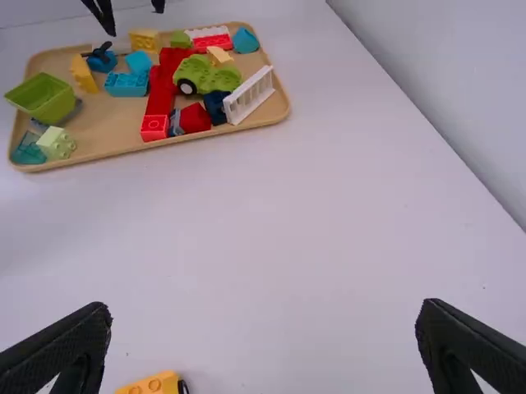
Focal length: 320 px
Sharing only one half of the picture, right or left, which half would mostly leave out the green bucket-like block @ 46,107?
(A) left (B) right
(B) right
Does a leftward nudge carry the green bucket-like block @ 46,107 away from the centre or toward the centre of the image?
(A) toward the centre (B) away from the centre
(B) away from the centre
